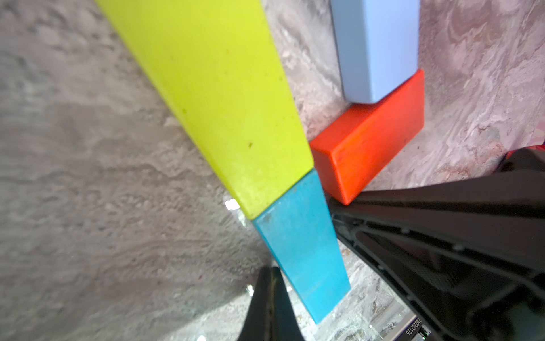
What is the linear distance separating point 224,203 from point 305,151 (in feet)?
0.115

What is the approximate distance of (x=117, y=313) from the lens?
0.066 metres

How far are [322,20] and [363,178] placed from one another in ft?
0.201

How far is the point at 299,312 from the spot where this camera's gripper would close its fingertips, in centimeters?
5.1

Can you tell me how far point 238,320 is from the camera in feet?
0.321

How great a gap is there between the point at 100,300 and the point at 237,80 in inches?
3.05

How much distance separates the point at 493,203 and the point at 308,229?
0.069m

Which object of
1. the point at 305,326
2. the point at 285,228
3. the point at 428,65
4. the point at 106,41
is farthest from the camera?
the point at 305,326

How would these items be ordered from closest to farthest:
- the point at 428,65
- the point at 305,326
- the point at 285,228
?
the point at 285,228, the point at 428,65, the point at 305,326

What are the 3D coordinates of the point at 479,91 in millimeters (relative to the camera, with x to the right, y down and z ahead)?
(171, -58, 156)

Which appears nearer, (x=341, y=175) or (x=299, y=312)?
(x=341, y=175)

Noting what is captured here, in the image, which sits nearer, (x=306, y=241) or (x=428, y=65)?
(x=306, y=241)

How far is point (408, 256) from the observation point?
0.092 m

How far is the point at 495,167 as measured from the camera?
25.9 centimetres

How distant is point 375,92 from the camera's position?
0.238 feet

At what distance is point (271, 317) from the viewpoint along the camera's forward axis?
65mm

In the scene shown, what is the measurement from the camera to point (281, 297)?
7.3 cm

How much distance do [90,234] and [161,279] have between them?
0.028 m

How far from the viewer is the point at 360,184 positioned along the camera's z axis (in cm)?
8.6

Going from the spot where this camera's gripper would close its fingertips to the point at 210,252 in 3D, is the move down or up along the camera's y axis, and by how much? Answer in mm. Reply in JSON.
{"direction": "up", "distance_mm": 19}

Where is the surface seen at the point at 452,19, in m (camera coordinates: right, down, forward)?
(0.104, -0.079, 0.108)

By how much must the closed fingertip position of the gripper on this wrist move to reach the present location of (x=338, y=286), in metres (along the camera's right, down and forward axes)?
(0.038, 0.011, 0.010)

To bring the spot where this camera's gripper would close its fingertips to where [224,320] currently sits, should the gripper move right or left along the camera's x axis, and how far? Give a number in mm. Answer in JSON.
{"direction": "left", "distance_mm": 22}

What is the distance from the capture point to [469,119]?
16.4 cm

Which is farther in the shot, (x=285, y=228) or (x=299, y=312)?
(x=299, y=312)

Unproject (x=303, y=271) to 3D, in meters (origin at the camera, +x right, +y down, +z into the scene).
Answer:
(0.015, 0.043, 0.085)

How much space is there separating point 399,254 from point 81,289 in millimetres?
125
